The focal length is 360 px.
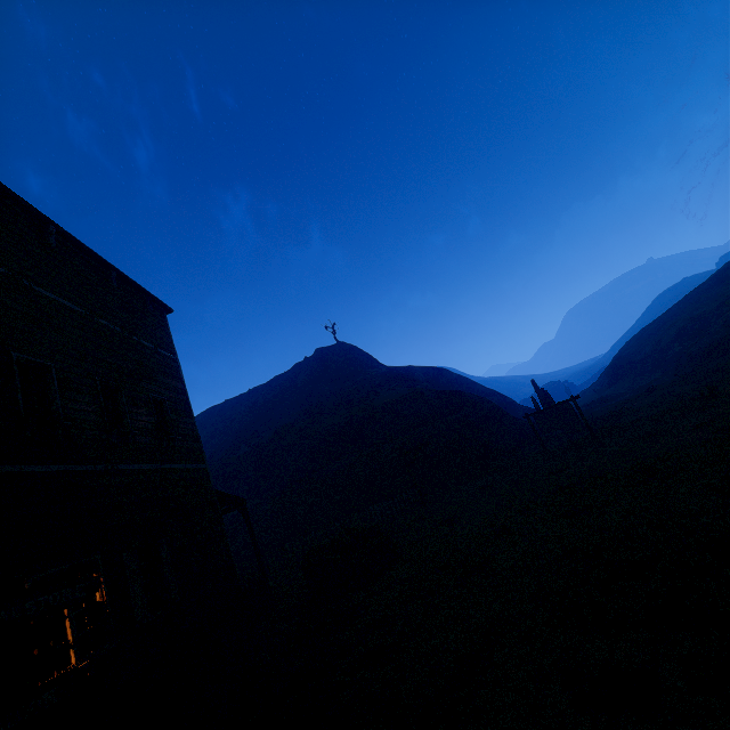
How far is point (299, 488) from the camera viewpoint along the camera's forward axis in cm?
2256

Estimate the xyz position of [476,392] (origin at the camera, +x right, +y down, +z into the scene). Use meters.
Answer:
(14.08, 3.54, 46.22)

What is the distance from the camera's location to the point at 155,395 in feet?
35.1

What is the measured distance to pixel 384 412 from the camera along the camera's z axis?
2734 cm

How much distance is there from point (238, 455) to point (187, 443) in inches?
952

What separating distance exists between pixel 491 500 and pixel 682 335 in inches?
1395

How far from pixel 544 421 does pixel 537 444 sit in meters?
4.73

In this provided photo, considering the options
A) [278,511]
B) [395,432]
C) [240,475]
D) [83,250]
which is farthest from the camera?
[240,475]

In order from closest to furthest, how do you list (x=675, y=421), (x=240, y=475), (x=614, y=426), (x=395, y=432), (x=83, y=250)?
1. (x=83, y=250)
2. (x=675, y=421)
3. (x=614, y=426)
4. (x=395, y=432)
5. (x=240, y=475)

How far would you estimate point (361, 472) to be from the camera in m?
21.4

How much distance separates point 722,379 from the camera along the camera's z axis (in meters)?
19.3

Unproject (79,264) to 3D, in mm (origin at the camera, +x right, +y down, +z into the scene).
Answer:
(-7577, -2677, 9680)

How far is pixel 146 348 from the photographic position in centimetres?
1137

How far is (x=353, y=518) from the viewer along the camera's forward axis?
17594 mm

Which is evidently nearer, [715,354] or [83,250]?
[83,250]

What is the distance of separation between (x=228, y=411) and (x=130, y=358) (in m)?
46.9

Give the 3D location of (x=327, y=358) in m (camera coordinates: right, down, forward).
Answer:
(-5.26, -0.89, 51.78)

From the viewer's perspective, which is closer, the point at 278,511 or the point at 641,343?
the point at 278,511

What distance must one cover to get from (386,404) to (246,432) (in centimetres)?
2026

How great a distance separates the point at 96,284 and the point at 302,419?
27.7m

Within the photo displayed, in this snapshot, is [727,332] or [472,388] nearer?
[727,332]

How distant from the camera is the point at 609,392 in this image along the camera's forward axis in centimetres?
4134

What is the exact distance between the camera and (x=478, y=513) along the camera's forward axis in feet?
41.2
